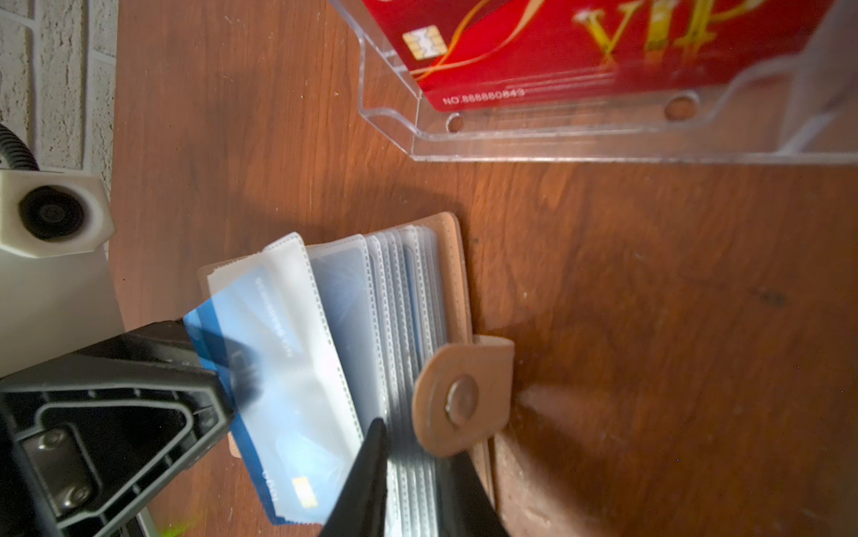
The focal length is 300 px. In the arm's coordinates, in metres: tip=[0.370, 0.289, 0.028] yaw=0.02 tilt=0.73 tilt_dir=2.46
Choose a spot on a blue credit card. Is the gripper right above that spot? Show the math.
Blue credit card: at (207, 328)
Spot straight below the gripper: (416, 436)
Error right in the image ≈ -0.090 m
Error up in the image ≈ 0.024 m
Image right, in the arm's axes = (cos(yaw), sin(yaw)) = (cos(0.02), sin(0.02)) = (1.000, 0.020)
Image up, in the arm's axes = (-sin(yaw), cos(yaw)) = (-0.020, 1.000)
Move = error right × image right + error up × image up = -0.090 × (1.000, 0.020) + 0.024 × (-0.020, 1.000) = (-0.090, 0.022) m
Goal = tip + move = (0.370, 0.289) + (-0.090, 0.022) = (0.280, 0.311) m
Length of the move = √((-0.090)² + 0.022²) = 0.093 m
Lined up (within 0.02 m)? 0.093 ≥ 0.02, so no
